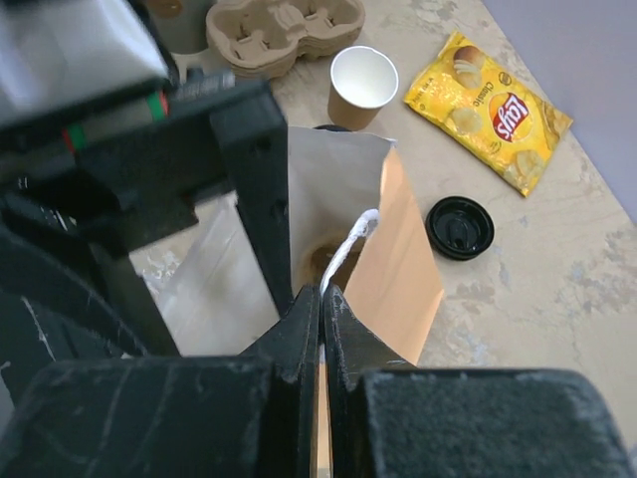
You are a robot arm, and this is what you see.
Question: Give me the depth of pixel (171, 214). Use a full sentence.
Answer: The estimated depth of pixel (171, 214) from the camera is 175 millimetres.

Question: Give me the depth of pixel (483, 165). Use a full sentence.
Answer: The estimated depth of pixel (483, 165) from the camera is 595 millimetres.

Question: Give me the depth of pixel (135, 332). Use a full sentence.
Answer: The estimated depth of pixel (135, 332) from the camera is 157 millimetres.

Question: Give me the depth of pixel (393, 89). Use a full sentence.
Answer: The estimated depth of pixel (393, 89) from the camera is 492 millimetres.

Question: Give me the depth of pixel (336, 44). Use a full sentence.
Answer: The estimated depth of pixel (336, 44) from the camera is 531 millimetres.

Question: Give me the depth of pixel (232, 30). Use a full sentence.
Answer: The estimated depth of pixel (232, 30) from the camera is 517 millimetres.

